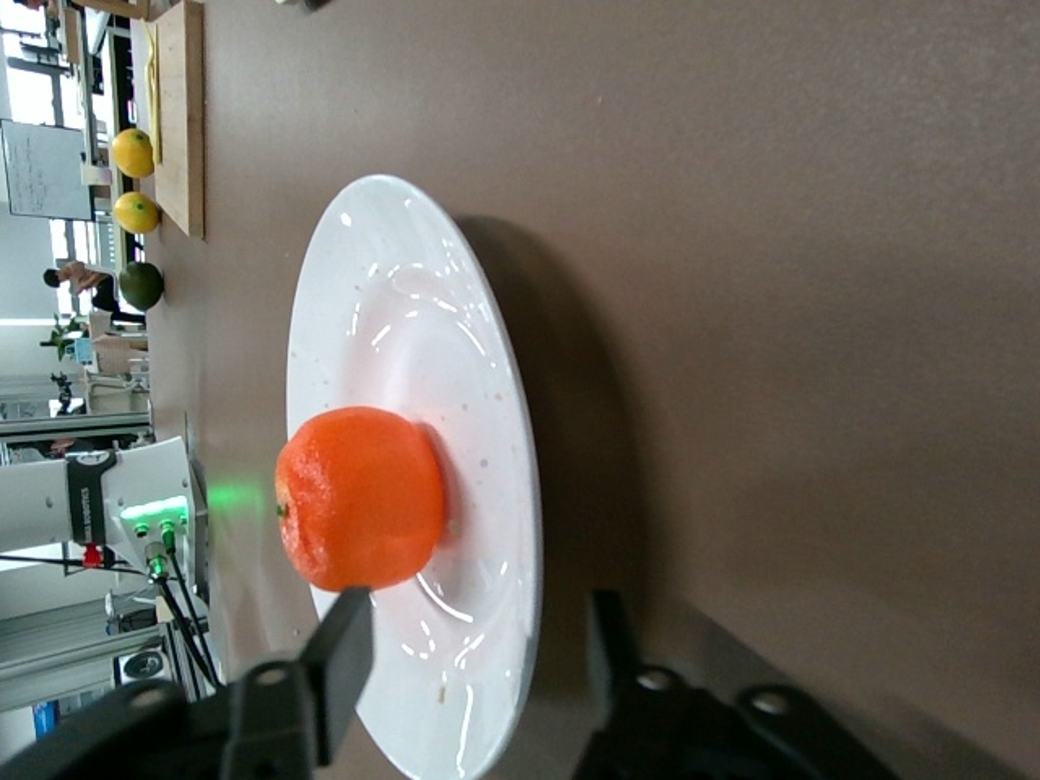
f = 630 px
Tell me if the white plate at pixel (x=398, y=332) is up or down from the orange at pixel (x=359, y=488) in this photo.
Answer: up
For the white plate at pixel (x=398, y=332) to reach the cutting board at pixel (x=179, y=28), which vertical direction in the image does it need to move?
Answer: up
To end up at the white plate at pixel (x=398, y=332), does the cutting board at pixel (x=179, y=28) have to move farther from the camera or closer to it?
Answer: closer
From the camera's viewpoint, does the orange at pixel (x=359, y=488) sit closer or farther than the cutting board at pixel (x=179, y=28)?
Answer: closer
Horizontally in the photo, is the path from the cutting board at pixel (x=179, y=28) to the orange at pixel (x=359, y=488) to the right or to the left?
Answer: right
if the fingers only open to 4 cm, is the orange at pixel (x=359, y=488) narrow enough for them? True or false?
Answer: False.
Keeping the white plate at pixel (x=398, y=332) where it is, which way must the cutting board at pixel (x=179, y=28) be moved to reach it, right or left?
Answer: right
